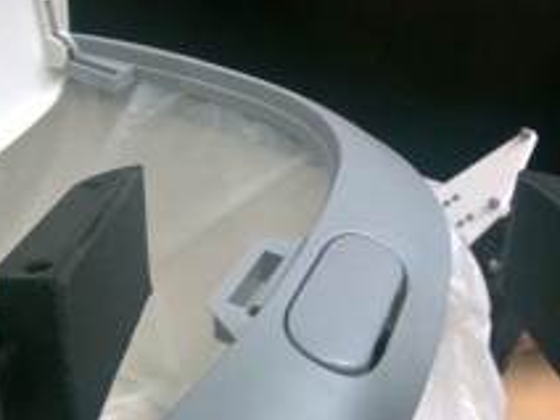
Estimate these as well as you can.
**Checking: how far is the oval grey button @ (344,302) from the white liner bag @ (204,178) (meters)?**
0.123m or so.

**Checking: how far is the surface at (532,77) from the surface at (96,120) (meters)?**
1.118m or so.

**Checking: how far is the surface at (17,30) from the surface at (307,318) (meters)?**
0.157m or so.

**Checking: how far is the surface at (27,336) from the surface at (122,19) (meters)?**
1.508m or so.

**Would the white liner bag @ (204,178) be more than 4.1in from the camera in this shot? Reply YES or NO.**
YES

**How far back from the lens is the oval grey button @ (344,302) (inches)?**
It's roughly 5.1in from the lens.

